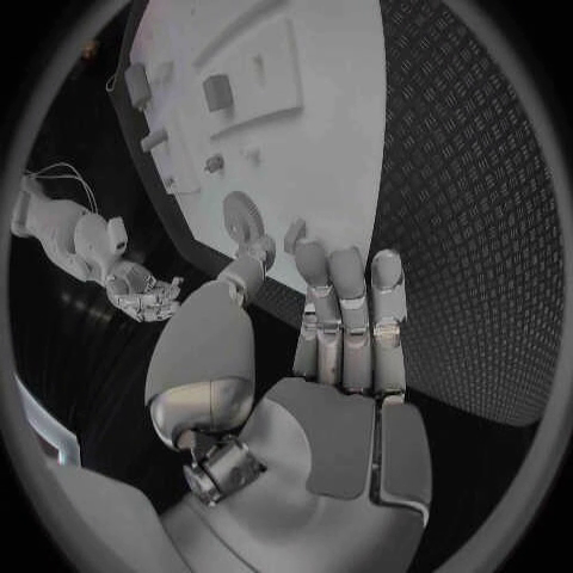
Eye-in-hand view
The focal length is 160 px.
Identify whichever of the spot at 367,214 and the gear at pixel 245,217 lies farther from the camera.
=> gear at pixel 245,217
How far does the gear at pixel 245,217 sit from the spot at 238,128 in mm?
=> 74
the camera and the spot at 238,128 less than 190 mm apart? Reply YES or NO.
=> YES
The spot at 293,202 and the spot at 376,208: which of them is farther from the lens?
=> spot at 293,202
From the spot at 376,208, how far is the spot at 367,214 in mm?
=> 8
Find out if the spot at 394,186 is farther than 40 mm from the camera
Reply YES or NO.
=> YES
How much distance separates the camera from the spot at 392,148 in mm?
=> 72
